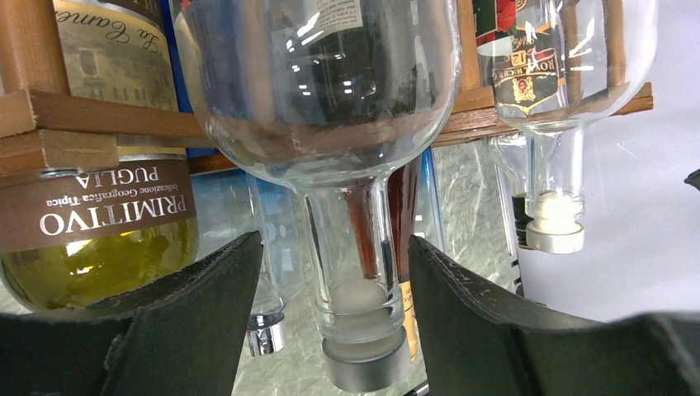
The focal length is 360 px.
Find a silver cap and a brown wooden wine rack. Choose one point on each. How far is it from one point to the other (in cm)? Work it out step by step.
Silver cap: at (368, 365), depth ≈ 12.2 cm
Brown wooden wine rack: at (64, 131), depth ≈ 8.5 cm
Offset in the image plane ≈ 10.5 cm
Depth offset = 12.2 - 8.5 = 3.7 cm
Distance = √(offset in the image plane² + depth offset²) = √(10.5² + 3.7²) = 11.1 cm
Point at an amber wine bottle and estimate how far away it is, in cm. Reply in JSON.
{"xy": [98, 227], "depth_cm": 12.8}
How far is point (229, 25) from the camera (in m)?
0.093
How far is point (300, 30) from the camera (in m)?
0.089
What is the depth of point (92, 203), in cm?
12.6
